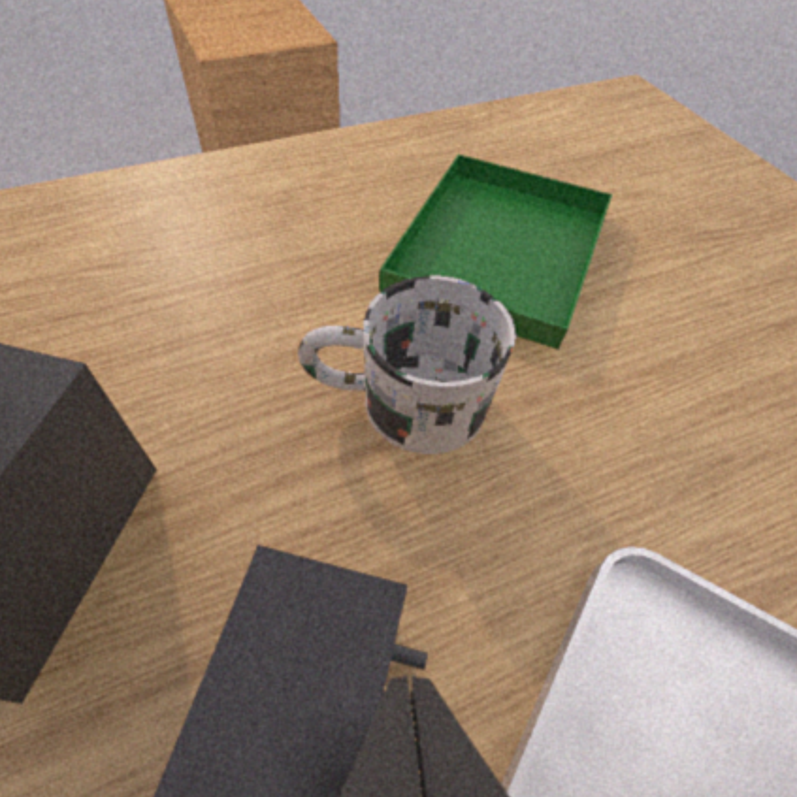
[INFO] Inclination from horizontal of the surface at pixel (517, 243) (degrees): 0
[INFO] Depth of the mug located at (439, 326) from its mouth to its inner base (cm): 5.6
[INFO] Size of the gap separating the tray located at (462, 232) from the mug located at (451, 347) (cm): 3.8
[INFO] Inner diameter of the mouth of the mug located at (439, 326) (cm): 6.7
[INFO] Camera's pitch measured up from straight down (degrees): 37
